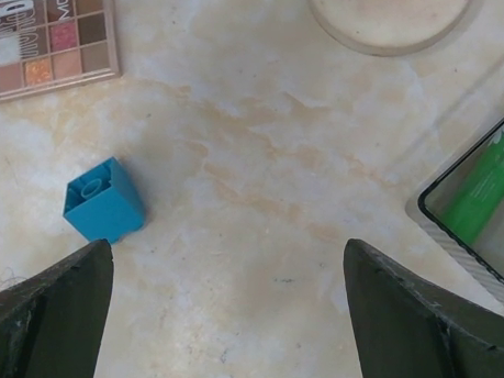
Leave the leftmost of the two items and take the other. Which one gets taken, the green tube or the blue cube located at (105, 203)?
the green tube
To put a marker next to the blue cube located at (105, 203) on the side farthest from the green tube, should it go on the left or right of the blue cube located at (105, 203) in the photo?
left
